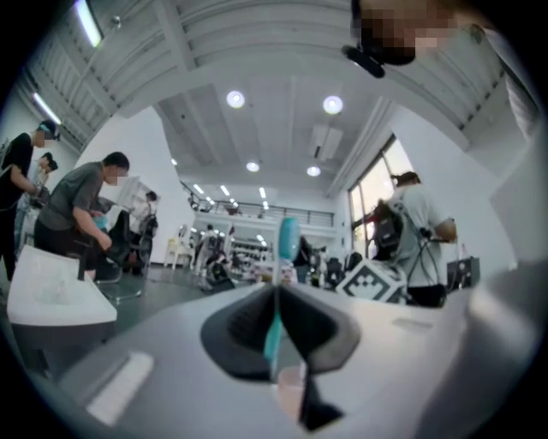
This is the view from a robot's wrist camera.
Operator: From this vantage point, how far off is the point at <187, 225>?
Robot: 4.25 metres
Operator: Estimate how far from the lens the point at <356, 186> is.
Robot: 5.08 metres
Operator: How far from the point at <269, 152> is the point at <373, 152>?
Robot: 4.32 metres
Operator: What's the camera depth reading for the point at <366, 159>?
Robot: 3.85 metres
